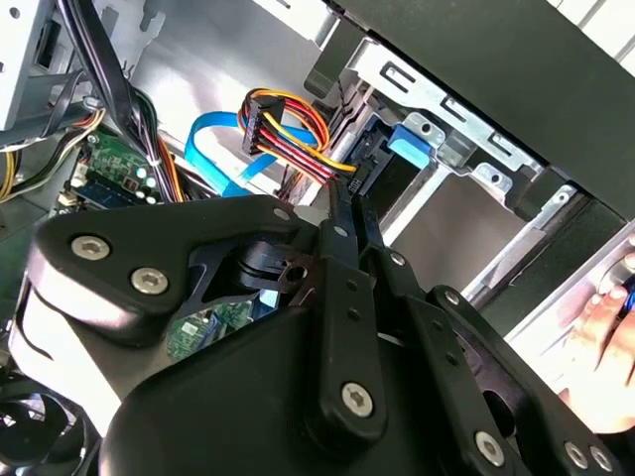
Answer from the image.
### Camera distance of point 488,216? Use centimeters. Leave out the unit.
21.2

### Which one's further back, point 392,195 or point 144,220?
point 392,195

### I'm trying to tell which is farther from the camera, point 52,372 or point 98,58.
point 98,58

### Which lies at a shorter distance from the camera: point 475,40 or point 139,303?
point 139,303

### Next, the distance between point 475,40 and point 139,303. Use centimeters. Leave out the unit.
12.2

